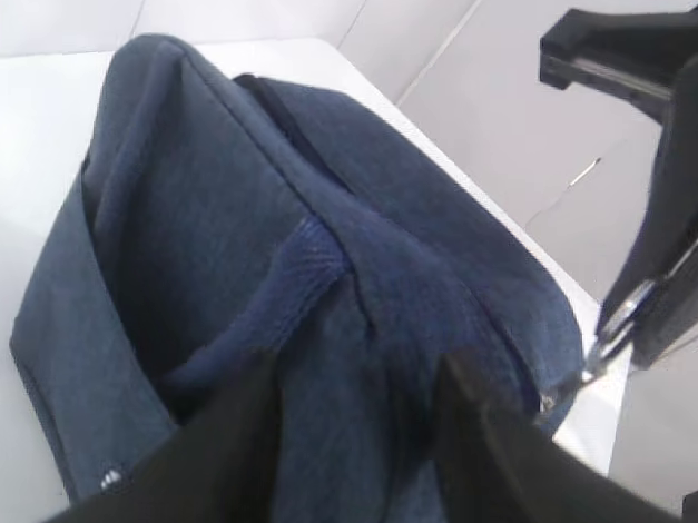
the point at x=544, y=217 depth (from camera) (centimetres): 120.1
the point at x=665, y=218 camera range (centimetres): 13.7
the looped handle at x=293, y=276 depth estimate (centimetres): 13.0
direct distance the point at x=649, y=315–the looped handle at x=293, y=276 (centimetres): 9.2
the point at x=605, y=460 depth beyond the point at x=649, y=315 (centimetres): 38.6
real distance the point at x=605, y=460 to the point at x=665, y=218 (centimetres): 46.9
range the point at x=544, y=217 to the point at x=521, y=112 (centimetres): 23.4
